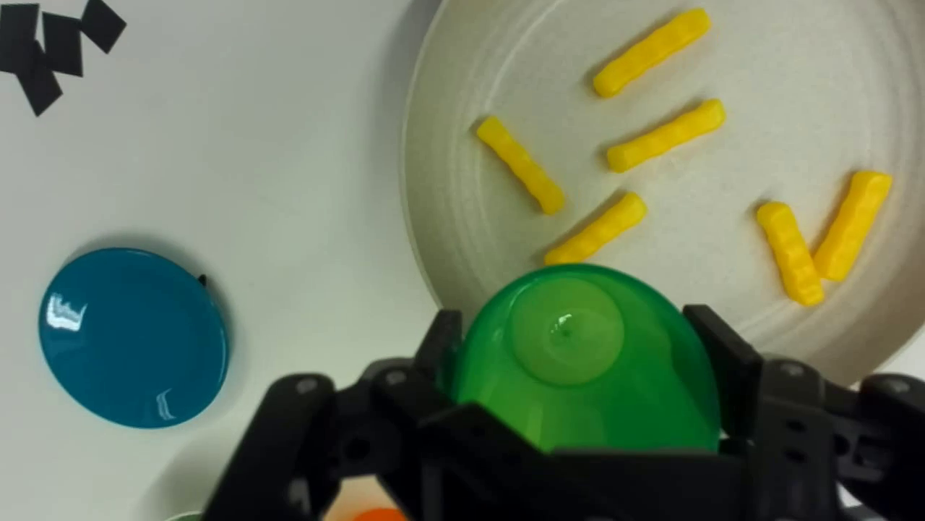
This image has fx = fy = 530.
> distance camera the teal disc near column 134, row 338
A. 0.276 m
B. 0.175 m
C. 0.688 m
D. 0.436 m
A.
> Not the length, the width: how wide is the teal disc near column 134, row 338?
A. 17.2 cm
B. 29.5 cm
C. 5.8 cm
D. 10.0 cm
D.
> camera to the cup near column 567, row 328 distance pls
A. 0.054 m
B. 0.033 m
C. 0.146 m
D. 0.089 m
C.
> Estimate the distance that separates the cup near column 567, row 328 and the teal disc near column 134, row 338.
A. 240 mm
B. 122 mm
A.
